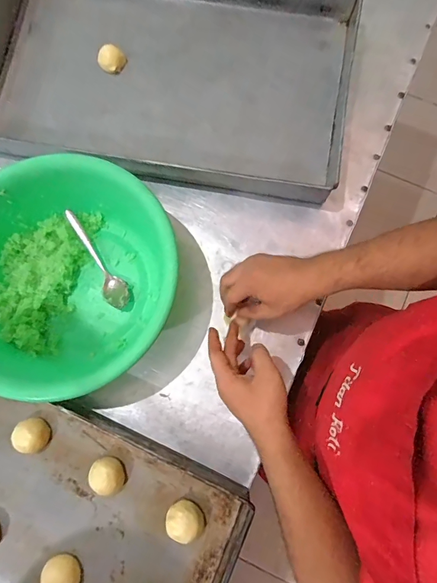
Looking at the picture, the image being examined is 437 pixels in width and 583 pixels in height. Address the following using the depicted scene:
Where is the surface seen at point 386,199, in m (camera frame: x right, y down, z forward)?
(0.695, -0.376, 1.460)

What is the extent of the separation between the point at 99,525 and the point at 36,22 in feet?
2.735

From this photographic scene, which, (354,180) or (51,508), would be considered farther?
(354,180)

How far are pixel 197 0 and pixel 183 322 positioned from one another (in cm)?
56.1

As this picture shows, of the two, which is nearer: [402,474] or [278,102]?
[402,474]

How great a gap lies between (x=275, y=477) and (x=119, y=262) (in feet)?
1.244

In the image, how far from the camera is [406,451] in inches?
9.88

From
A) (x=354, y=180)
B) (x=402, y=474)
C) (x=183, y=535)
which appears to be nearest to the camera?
(x=402, y=474)

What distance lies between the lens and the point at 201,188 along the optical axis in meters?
0.588

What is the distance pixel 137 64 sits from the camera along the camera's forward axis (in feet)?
2.023

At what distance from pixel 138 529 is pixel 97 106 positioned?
0.661 metres

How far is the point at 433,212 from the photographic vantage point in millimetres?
1459

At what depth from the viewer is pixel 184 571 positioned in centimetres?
47.8

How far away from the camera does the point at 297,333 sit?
1.774ft

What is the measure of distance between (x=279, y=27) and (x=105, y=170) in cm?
43.8

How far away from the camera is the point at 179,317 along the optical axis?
1.825 feet

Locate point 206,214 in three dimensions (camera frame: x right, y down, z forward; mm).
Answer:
(-18, -123, 580)

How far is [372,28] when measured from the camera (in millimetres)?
637

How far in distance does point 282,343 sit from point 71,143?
487 mm

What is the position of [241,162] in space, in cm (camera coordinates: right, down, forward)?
(4.0, -21.6, 60.2)

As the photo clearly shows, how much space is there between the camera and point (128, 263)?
568 millimetres

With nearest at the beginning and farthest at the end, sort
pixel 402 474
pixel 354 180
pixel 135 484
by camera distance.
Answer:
pixel 402 474 < pixel 135 484 < pixel 354 180

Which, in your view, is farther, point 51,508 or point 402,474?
point 51,508
